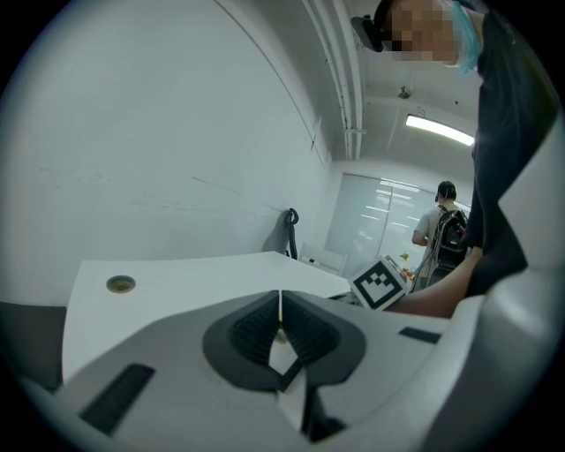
Compare the depth of the point at (252, 201) and the point at (336, 132). Which is farther? point at (336, 132)
Depth of the point at (377, 164) minus depth of the point at (252, 280), in m? Digits only. 1.83
If I'm looking through this camera, how far away is the point at (243, 291), in m? Digits only. 0.34
Give the depth of the point at (325, 136) relative to the camera. (Unit: m) Digits only. 1.96
Depth estimate for the point at (288, 160), please. (Unit: m) Digits only. 1.22
So how far is the point at (288, 160) from the point at (243, 291), in m? Digits only. 1.22
